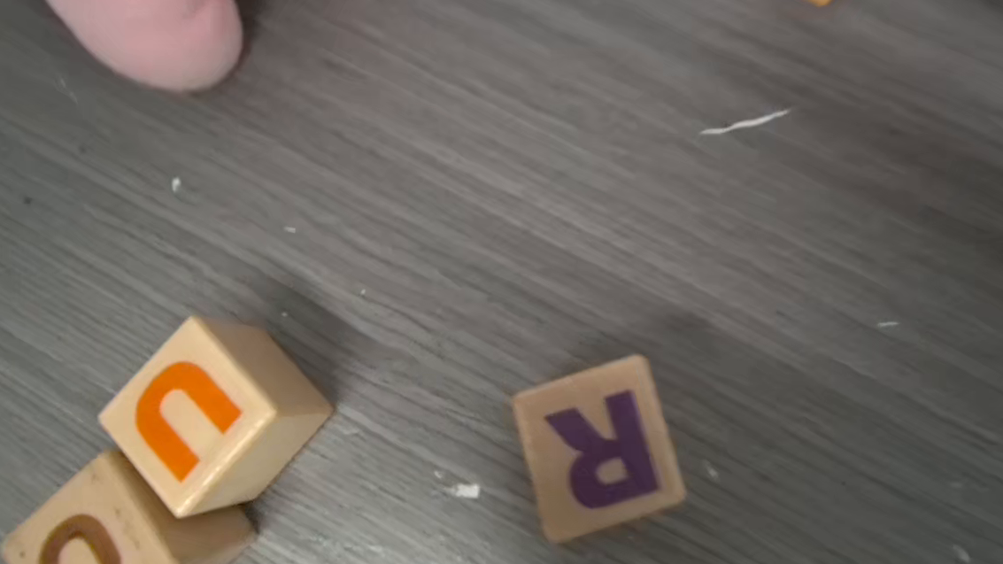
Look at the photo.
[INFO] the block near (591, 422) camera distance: 12.1 centimetres
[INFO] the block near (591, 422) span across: 2.9 centimetres
